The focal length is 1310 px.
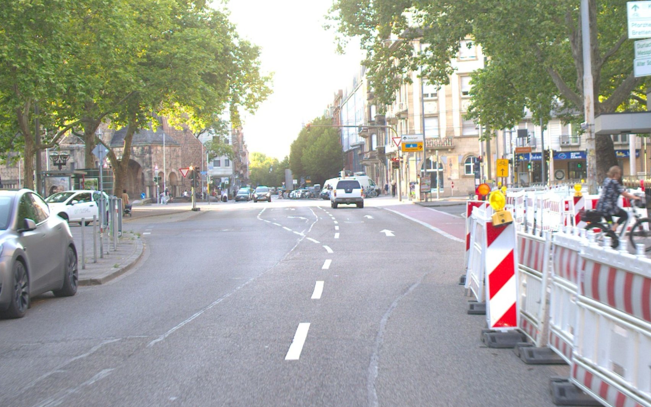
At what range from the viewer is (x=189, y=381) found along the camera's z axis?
34.4ft

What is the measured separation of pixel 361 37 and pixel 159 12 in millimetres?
29685

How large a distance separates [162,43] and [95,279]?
166ft

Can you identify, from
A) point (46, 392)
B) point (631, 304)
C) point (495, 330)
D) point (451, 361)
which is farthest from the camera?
point (495, 330)

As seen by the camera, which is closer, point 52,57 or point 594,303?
point 594,303

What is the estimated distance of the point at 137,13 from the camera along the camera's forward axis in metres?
65.8

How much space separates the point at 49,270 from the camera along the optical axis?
17.0 metres

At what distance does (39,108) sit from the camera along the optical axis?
6952 cm

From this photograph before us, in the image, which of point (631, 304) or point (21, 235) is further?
point (21, 235)

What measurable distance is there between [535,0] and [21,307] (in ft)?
94.2

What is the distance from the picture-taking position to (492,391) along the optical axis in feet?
32.7

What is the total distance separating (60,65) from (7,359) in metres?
46.3

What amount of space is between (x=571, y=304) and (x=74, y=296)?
9726 millimetres

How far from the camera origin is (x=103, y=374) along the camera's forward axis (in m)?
11.0

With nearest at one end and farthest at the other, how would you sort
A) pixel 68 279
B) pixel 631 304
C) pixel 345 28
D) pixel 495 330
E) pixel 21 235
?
pixel 631 304
pixel 495 330
pixel 21 235
pixel 68 279
pixel 345 28

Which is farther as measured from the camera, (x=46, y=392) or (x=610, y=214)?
(x=610, y=214)

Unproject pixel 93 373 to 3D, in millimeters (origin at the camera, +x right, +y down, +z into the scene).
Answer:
(-1959, 1421, 11075)

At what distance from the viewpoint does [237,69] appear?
79846mm

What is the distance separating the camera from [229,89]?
79.9m

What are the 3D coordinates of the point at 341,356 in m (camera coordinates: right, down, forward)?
(0.14, 1.38, 11.89)

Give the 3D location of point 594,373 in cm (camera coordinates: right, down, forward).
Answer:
(183, 115, 893)

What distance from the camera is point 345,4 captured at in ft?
170

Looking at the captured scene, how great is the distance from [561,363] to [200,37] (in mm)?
58783
